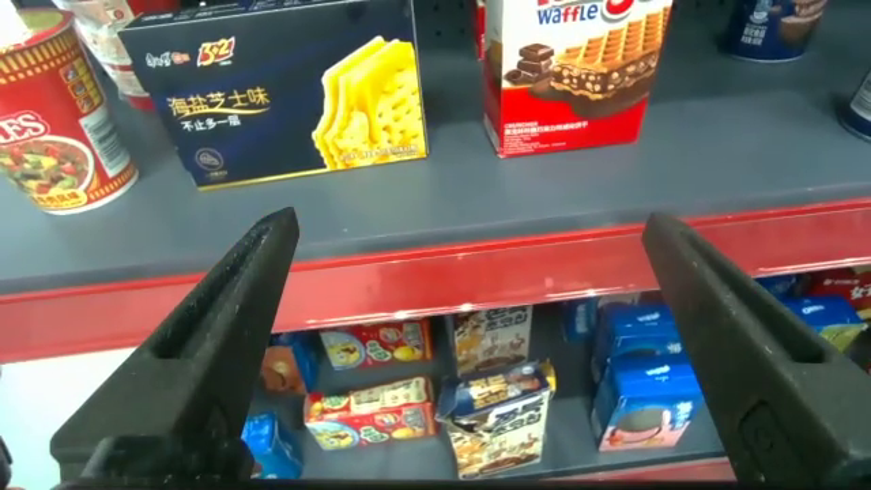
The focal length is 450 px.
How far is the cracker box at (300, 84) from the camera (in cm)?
27.0
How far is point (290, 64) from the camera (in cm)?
25.8
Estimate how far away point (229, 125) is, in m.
0.278
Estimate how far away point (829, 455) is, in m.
0.066
